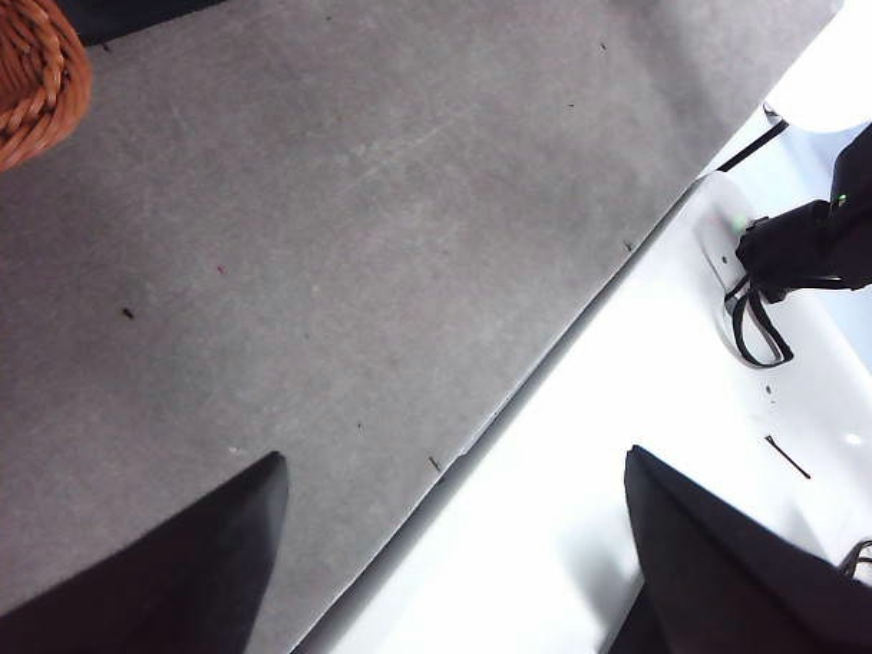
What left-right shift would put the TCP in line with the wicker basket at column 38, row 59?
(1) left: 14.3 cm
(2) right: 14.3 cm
1
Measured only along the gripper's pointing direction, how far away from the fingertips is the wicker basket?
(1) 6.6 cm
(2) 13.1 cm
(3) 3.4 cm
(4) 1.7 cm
2
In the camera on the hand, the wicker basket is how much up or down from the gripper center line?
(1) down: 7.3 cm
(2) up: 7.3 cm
2
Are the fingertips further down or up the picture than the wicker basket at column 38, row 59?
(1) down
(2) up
1
